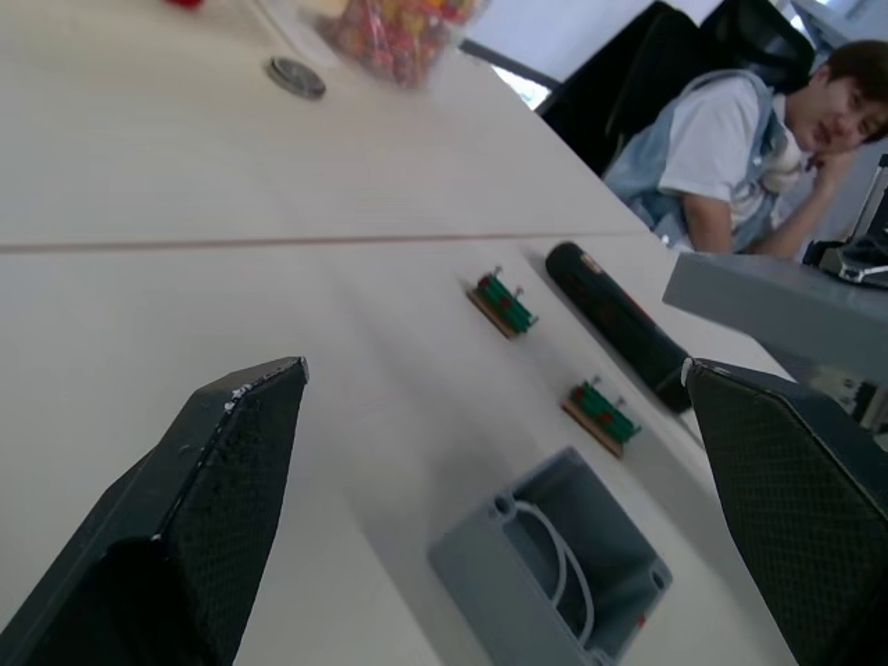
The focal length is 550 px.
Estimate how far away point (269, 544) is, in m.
0.08
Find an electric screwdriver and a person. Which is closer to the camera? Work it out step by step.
Electric screwdriver: pixel (618, 323), depth ≈ 42.6 cm
Person: pixel (722, 132), depth ≈ 102.8 cm
Depths: 42.6 < 102.8
Answer: electric screwdriver
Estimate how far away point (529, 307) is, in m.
0.41
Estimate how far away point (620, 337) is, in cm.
42.7
